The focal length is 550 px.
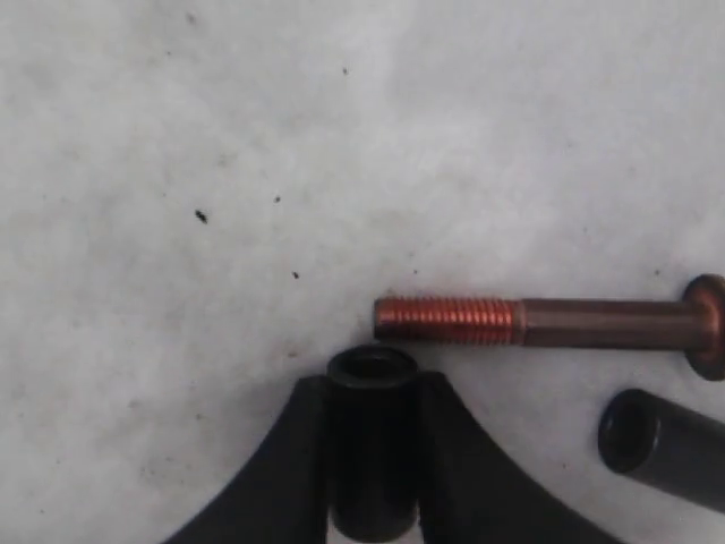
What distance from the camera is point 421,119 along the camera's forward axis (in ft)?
0.345

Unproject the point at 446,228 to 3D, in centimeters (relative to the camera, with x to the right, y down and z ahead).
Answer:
(1.6, -0.4, 11.0)

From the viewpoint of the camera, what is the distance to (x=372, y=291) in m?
0.112

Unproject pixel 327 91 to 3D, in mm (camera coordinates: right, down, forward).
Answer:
(-7, -29, 103)

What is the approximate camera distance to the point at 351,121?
0.342 ft

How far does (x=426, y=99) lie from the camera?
0.104 m

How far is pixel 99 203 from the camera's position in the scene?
0.105 metres

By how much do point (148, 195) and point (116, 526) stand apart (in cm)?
7.3

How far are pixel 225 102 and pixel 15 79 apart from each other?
0.037m

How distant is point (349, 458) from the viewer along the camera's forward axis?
10.3 centimetres

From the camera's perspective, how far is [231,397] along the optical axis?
115mm

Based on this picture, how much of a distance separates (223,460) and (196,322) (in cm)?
3.1

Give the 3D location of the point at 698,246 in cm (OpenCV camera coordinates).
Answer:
(6.8, 0.0, 11.5)

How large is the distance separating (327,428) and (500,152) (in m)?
0.062

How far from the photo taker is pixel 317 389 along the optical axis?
0.109 m

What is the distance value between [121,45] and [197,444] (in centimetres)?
7.9

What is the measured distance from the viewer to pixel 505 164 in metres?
0.108

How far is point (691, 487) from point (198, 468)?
10.0 centimetres
